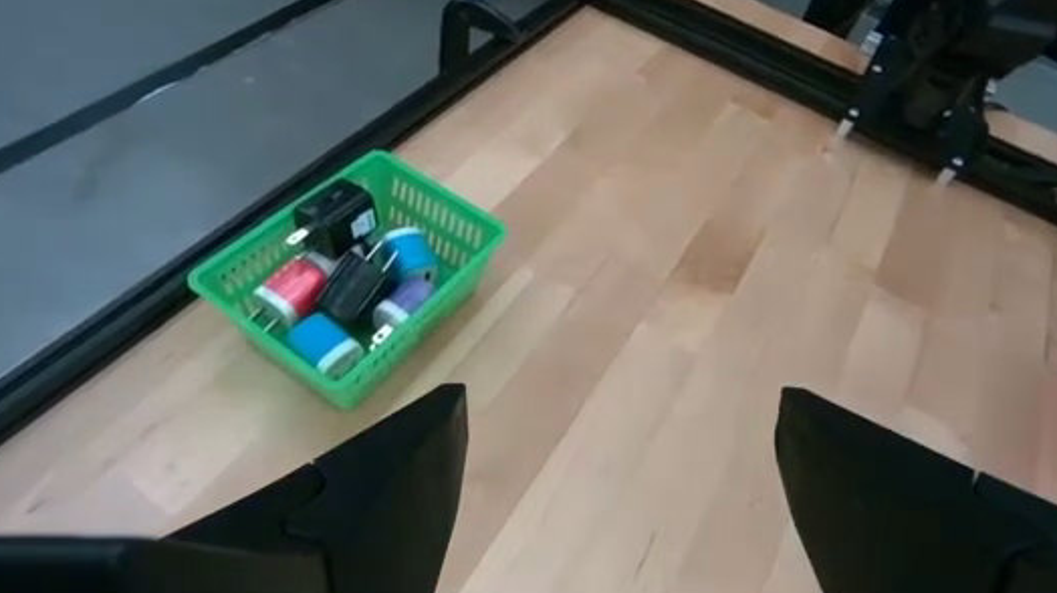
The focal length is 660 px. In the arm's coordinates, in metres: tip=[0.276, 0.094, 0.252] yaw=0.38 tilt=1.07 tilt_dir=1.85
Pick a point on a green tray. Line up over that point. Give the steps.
Green tray: at (436, 251)
Spot straight below the gripper: below the picture
Error right in the picture ≈ -0.052 m
Error up in the picture ≈ 0.264 m
Picture right, in the arm's axes = (cos(yaw), sin(yaw)) = (cos(0.38), sin(0.38)) = (0.929, 0.371)
Picture up, in the arm's axes = (-sin(yaw), cos(yaw)) = (-0.371, 0.929)
Move = error right × picture right + error up × picture up = -0.052 × (0.929, 0.371) + 0.264 × (-0.371, 0.929) = (-0.146, 0.226) m
New position = tip + move = (0.276, 0.094) + (-0.146, 0.226) = (0.130, 0.320) m
Length of the move = √((-0.146)² + 0.226²) = 0.269 m
Lined up already (within 0.02 m)? 0.269 ≥ 0.02, so no
